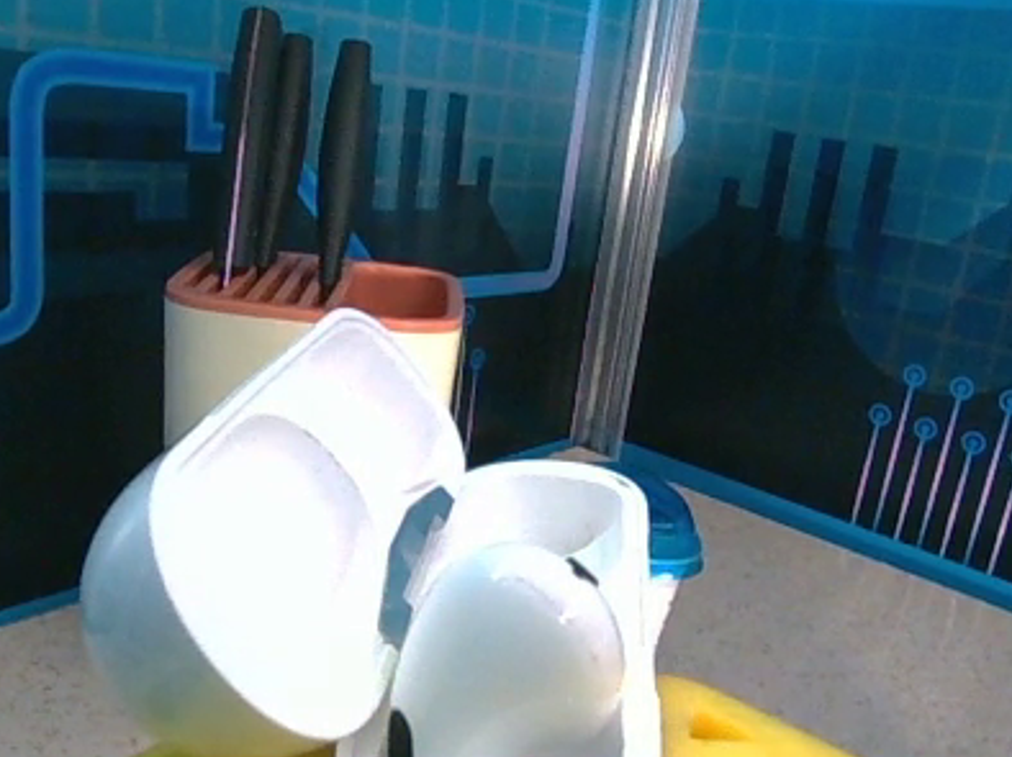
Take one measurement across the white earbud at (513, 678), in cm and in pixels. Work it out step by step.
Real size ≈ 1.5 cm
Edge pixels: (397, 665), (619, 691)
Size in the image = √((619 − 397)² + (691 − 665)²) = 224 px
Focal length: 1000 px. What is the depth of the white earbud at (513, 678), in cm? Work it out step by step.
Distance from the camera = focal length × real size / size in the image = 1000 × 1.5 / 224 = 6.7 cm
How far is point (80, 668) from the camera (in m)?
0.50
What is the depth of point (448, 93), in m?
0.73
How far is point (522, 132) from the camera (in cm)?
80.3
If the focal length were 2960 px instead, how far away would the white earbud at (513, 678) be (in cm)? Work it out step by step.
Distance from the camera = focal length × real size / size in the image = 2960 × 1.5 / 224 = 19.8 cm
